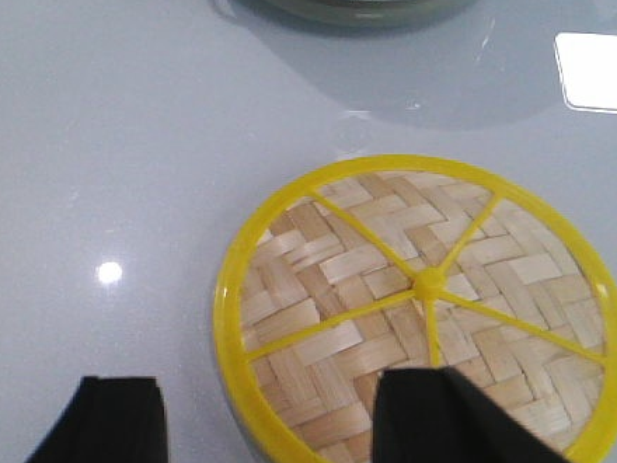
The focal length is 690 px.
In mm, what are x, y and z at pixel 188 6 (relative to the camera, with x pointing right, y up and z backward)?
(-93, 174, -531)

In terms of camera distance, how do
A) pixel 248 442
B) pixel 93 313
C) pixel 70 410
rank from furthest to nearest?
pixel 93 313 → pixel 248 442 → pixel 70 410

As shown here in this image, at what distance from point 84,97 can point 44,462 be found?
1.386 ft

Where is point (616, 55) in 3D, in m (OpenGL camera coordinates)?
(0.224, 0.129, -0.530)

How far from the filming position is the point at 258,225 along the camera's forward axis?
0.399 meters

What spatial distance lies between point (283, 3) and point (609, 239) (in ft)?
0.876

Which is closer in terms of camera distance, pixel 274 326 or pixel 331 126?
pixel 274 326

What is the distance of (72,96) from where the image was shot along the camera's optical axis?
0.471 m

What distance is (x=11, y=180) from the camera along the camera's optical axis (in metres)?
0.428

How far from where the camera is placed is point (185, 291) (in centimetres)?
39.4

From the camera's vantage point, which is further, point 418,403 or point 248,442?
point 248,442

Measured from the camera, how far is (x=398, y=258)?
0.371 m

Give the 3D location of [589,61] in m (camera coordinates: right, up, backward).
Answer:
(0.203, 0.124, -0.524)

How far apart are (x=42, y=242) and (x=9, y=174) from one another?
59 millimetres

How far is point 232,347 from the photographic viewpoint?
354 mm

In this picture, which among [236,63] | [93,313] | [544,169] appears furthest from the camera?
[236,63]

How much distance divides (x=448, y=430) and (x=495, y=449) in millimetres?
11

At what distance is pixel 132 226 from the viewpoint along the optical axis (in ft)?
1.364

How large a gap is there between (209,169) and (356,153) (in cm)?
9.8

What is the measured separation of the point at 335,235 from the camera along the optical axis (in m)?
0.386

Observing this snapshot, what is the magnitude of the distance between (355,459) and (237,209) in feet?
0.560

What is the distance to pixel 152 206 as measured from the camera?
425 mm

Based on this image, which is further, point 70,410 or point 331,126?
point 331,126
